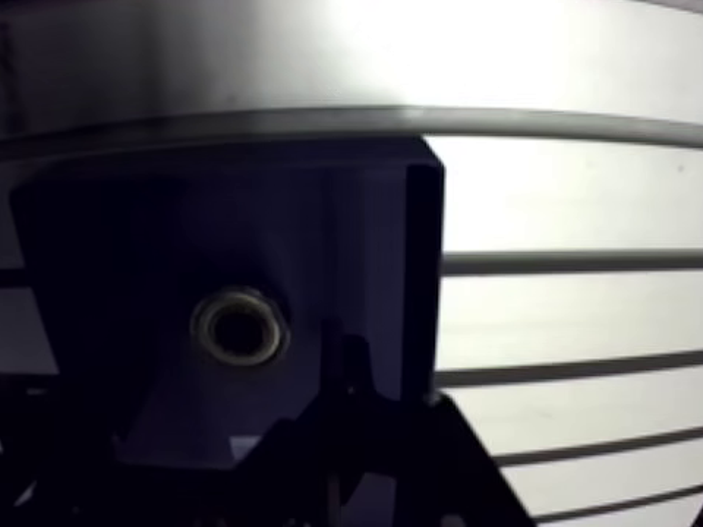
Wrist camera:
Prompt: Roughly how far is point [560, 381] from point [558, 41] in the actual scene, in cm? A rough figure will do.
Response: 13 centimeters

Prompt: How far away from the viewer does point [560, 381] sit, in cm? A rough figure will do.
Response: 22 centimeters

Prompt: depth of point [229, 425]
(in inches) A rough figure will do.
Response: 8 inches

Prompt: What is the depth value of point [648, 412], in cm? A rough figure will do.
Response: 23 centimeters

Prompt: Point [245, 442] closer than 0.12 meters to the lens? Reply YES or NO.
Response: NO

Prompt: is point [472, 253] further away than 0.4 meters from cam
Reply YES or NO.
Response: NO

